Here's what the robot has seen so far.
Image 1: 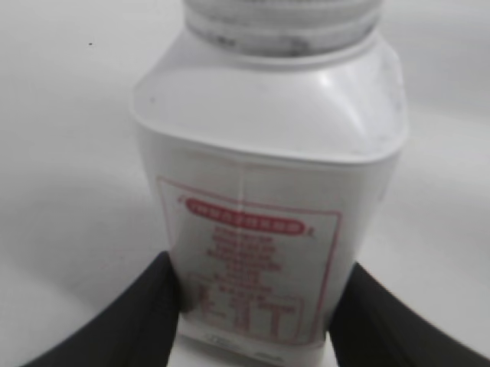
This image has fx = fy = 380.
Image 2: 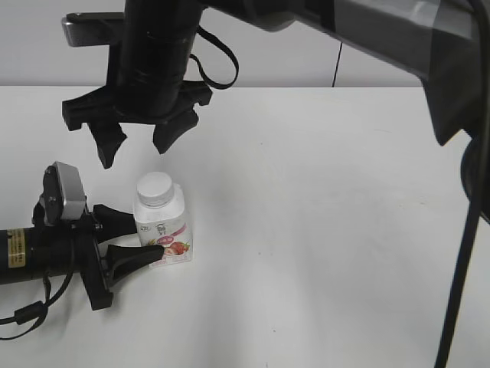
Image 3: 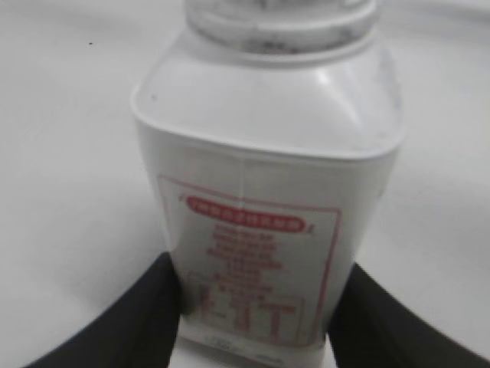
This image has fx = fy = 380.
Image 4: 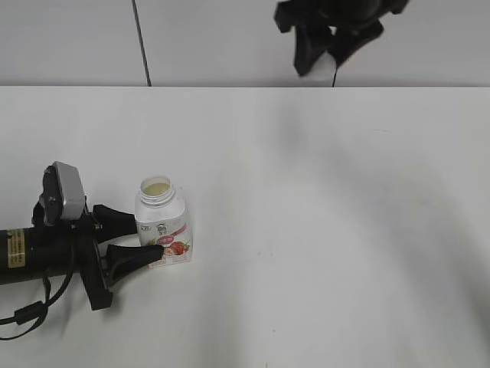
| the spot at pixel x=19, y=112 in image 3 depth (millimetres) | 220 |
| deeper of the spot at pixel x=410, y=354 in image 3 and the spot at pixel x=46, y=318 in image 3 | spot at pixel x=46, y=318 in image 3 |
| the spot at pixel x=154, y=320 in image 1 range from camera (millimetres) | 91 |
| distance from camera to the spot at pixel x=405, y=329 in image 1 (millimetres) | 78 |
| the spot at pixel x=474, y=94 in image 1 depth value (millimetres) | 260 |
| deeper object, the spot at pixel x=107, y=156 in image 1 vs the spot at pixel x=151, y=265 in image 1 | spot at pixel x=107, y=156 in image 1 |
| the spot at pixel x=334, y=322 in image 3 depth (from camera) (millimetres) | 108 |
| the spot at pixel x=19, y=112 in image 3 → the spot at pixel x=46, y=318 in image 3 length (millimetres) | 137 |
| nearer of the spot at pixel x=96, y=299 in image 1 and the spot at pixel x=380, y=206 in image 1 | spot at pixel x=96, y=299 in image 1 |
